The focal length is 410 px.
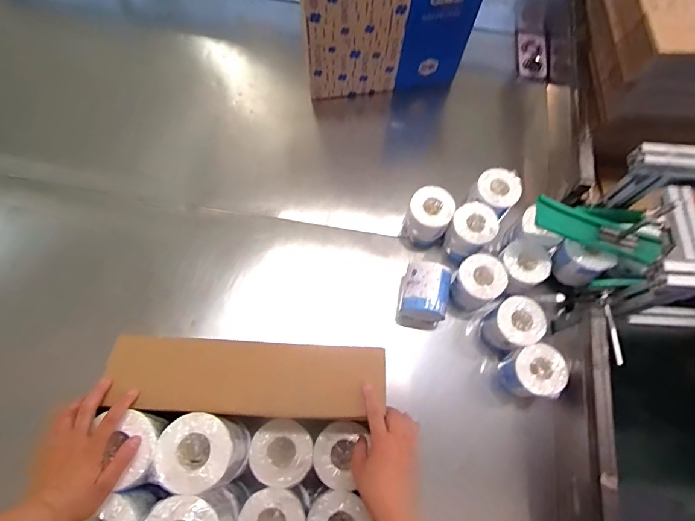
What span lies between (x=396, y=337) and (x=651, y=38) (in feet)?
2.624

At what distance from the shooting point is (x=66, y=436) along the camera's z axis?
20.61 inches

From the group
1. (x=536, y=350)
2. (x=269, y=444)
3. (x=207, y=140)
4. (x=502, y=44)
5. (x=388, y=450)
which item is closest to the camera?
(x=388, y=450)

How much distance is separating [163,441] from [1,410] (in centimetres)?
116.1

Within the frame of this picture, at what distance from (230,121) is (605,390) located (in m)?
1.135

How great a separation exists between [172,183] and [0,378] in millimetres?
806

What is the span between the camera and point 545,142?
1.127 m

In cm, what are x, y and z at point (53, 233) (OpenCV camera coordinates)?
(-86.0, -7.9, 120.8)

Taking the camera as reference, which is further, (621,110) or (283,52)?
(283,52)

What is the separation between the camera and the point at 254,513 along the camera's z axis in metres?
0.613

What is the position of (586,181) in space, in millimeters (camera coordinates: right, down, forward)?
(528, -174, 910)

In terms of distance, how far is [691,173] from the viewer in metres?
0.774

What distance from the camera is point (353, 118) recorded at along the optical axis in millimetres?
1236

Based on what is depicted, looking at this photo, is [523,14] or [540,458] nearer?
[540,458]

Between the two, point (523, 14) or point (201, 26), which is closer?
point (523, 14)

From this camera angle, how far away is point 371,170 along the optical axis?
144.3cm

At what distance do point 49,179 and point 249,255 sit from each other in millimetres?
659

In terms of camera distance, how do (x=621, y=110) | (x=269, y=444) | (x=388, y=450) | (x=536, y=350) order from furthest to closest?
(x=621, y=110), (x=536, y=350), (x=269, y=444), (x=388, y=450)

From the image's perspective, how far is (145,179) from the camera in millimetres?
1263

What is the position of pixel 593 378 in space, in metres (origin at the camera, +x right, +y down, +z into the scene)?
(0.459, 0.220, 0.770)

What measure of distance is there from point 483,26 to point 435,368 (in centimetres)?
111.2

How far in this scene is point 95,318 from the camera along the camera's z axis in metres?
1.446

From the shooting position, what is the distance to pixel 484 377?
3.028 ft
